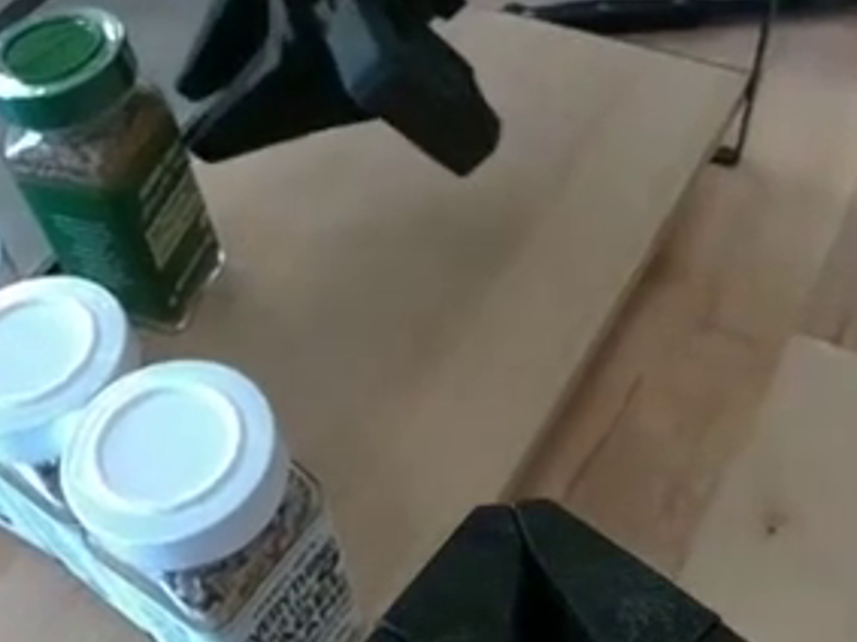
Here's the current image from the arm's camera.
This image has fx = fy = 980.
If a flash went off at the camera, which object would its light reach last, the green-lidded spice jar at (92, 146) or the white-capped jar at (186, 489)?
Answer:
The green-lidded spice jar
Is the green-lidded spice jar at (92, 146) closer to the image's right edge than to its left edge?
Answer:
No
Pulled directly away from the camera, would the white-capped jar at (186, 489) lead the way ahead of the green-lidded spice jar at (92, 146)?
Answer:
No
